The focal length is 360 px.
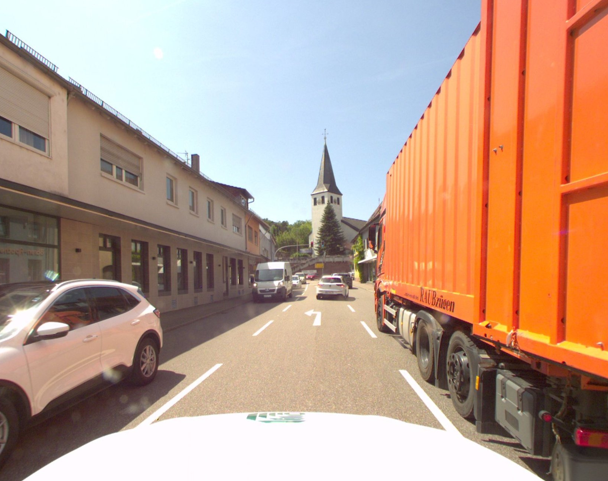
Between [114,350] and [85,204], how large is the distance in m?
7.79

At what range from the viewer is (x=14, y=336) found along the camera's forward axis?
3187 mm

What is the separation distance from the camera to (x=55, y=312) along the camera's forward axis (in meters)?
4.18

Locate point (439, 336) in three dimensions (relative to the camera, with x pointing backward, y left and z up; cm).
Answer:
(-468, -170, -122)

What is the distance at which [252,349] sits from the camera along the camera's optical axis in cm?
740

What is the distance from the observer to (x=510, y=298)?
8.44 ft

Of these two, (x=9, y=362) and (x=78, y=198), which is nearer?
(x=9, y=362)

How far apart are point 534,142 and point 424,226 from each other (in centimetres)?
308

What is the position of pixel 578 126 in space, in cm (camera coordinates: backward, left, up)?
(-210, -142, 57)

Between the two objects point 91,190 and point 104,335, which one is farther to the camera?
point 91,190

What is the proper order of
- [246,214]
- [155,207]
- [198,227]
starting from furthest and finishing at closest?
[246,214], [198,227], [155,207]

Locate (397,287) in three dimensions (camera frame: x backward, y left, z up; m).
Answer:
(-7.38, -1.83, -0.96)

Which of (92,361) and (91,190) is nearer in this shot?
(92,361)

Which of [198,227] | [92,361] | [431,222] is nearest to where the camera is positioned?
[92,361]

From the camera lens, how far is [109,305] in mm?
4509

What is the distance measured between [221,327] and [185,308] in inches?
252

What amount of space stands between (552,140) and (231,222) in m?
24.2

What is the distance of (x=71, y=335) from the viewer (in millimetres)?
3618

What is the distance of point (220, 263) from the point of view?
2225 centimetres

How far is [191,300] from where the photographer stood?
57.6 ft

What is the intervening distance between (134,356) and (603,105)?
5266 millimetres

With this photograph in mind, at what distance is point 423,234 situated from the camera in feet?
18.0

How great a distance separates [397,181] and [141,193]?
33.1ft
